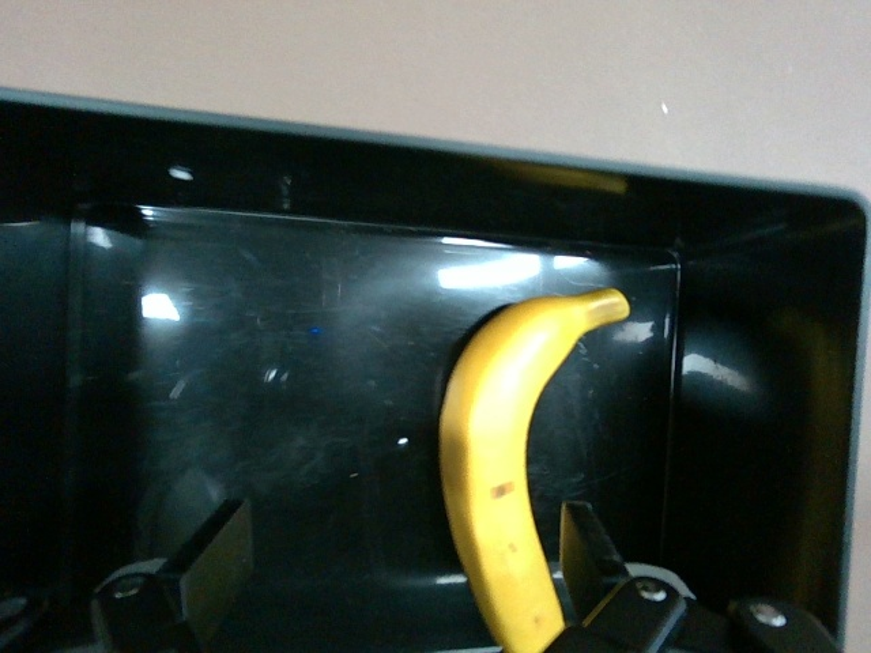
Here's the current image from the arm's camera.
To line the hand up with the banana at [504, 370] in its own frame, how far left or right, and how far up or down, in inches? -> Move the gripper 1.5 inches to the right and 1.5 inches up.
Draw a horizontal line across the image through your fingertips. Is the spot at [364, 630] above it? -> No.
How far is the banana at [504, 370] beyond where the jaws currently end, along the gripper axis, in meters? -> About 0.073 meters, forward only.
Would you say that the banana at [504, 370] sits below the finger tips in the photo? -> No.
